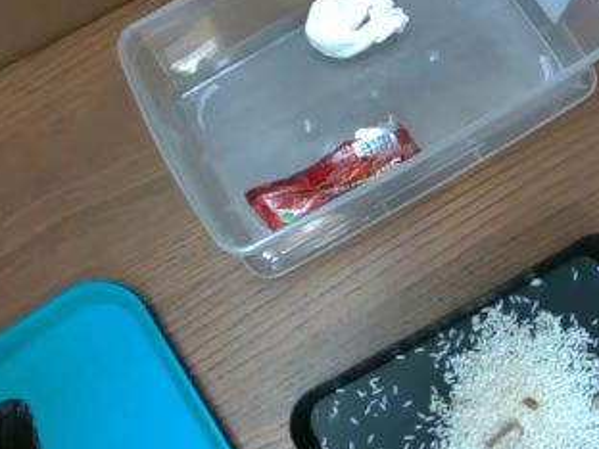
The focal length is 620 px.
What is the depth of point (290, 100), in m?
0.523
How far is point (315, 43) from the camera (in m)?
0.510
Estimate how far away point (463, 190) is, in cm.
49.8
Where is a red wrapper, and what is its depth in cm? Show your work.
Pixel: (383, 144)
Endpoints: (257, 214), (405, 132)
Size in pixels = √((405 - 257)² + (214 - 132)²) = 169 px
Physical size ≈ 13.3 cm
Distance = focal length · physical size / size in pixels = 620 · 13.3 / 169 = 48.8 cm
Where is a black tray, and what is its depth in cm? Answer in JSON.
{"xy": [596, 284], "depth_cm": 47.0}
